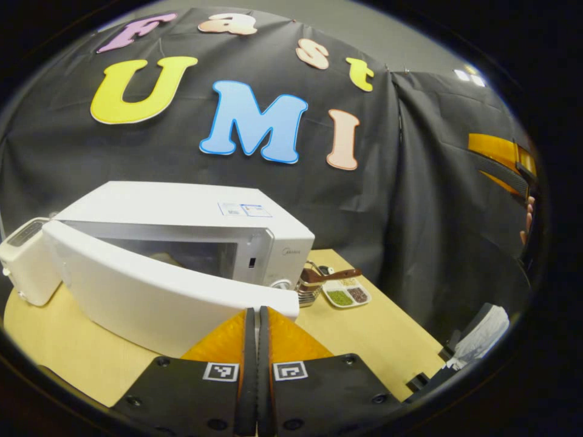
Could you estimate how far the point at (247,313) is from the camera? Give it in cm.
Around 12.0 cm.
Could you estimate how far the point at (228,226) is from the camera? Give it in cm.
Around 26.8 cm.
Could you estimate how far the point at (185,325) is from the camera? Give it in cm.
Around 13.5 cm.
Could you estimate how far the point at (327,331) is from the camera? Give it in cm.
Around 41.3 cm.
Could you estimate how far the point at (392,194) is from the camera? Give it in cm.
Around 91.4 cm.
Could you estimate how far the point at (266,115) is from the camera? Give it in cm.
Around 59.3 cm.
